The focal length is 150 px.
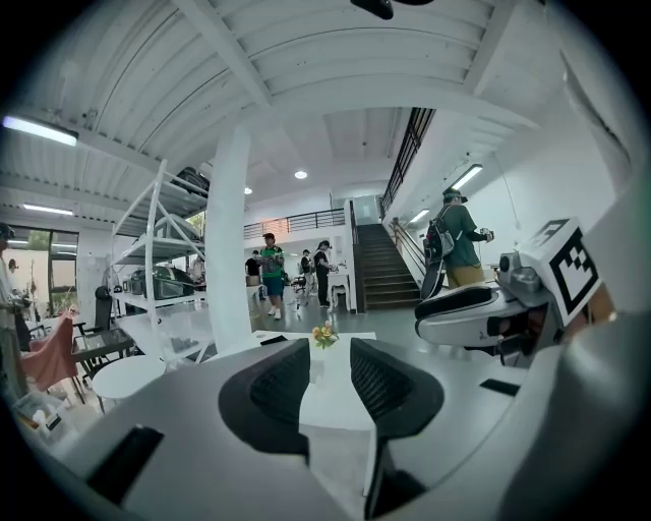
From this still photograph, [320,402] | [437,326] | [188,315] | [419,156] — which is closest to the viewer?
[437,326]

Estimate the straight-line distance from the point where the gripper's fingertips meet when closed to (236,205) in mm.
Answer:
1433

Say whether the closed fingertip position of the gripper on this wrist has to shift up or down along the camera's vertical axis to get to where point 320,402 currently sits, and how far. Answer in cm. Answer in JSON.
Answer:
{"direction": "down", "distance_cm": 36.6}

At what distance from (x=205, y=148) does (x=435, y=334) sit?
228.6 cm

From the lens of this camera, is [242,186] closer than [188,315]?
No

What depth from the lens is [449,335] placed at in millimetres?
112

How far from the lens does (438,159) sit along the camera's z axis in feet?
6.211

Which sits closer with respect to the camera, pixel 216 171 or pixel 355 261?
pixel 216 171

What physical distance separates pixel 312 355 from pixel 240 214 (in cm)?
123.8

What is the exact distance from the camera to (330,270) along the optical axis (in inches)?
129.57

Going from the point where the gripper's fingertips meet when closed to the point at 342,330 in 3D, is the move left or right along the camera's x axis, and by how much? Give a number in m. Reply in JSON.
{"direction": "right", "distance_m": 0.203}

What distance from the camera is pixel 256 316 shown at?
2139 mm

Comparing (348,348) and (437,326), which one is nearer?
(437,326)

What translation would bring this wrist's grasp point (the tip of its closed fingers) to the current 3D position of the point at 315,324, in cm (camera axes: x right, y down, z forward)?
(-19.6, 94.8, 229.5)

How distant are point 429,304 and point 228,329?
129.5 centimetres

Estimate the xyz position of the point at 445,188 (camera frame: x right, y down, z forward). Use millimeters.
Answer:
(2747, -1734, 2883)

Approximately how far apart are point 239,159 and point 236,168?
12.0 cm

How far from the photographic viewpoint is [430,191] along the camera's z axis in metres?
3.083

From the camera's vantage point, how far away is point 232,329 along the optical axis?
3.396 feet

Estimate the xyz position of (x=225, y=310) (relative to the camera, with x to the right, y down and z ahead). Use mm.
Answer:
(-765, 361, 1005)

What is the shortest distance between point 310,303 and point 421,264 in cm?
271.0

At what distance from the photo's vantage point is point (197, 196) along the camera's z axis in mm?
1036

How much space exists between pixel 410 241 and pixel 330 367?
11.734 ft

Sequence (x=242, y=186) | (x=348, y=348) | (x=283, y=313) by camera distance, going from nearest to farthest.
(x=348, y=348)
(x=242, y=186)
(x=283, y=313)

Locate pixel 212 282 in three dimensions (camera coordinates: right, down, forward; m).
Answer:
(-0.890, 0.152, 1.023)

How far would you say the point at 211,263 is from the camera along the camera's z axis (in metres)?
1.031

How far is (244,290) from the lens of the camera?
1.210m
